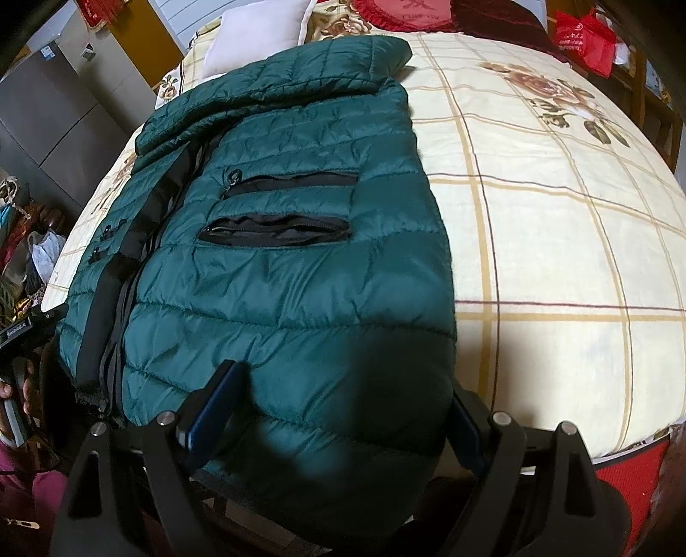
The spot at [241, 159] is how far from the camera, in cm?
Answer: 20.2
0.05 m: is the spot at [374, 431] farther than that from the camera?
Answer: Yes
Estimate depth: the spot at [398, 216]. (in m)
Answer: 0.122
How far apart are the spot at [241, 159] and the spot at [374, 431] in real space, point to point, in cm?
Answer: 22.6
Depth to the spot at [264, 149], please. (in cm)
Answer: 19.6
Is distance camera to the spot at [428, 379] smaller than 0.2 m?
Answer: Yes
